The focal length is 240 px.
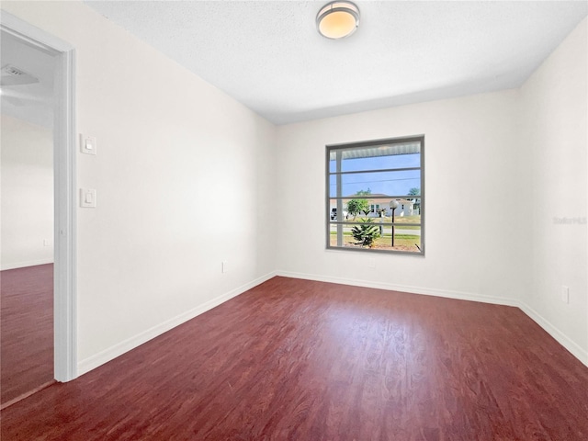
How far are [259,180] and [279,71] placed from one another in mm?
1623

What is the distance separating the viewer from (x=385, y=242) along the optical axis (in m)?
3.77

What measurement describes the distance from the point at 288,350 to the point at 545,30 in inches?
131

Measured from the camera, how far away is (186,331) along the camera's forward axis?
2.34 meters

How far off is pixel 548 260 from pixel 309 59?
305 cm

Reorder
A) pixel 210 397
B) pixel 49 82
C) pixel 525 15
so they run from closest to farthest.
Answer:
1. pixel 210 397
2. pixel 525 15
3. pixel 49 82

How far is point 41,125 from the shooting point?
17.1ft

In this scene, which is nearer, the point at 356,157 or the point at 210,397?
the point at 210,397

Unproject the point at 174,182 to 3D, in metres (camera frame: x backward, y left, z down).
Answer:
(-2.43, 1.19, -0.38)

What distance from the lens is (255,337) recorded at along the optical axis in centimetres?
221

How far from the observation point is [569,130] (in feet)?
6.79

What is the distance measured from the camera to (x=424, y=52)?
2.26m

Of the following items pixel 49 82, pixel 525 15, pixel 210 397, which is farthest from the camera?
pixel 49 82

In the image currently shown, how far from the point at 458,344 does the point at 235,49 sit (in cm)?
325

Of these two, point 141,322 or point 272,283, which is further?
point 272,283

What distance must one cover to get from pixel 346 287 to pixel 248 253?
1551 millimetres

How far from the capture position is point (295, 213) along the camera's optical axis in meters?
4.15

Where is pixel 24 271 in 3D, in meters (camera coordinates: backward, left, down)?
(-4.58, 5.05, 0.95)

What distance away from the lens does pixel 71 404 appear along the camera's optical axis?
143cm

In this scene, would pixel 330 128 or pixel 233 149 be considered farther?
pixel 330 128

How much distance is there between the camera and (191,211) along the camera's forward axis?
265 cm

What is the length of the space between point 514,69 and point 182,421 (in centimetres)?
408

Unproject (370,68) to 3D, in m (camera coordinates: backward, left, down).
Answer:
(-2.52, -0.79, -1.56)
